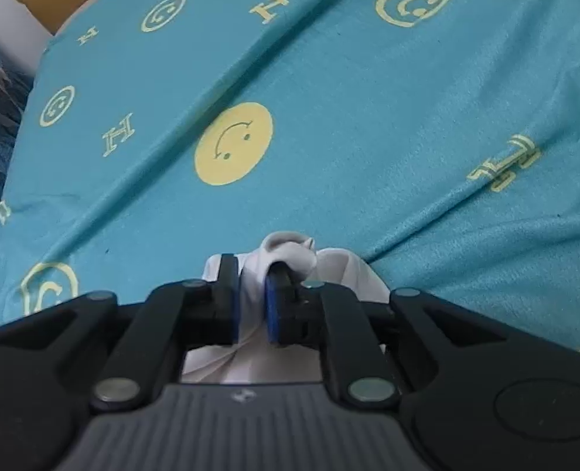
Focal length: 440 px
**Question:** Where in the image do you see the sheet, and how far from the camera (in centimetres)? Don't guess: give None if it isn't shown.
**Answer:** x=356, y=79, 29.2 cm

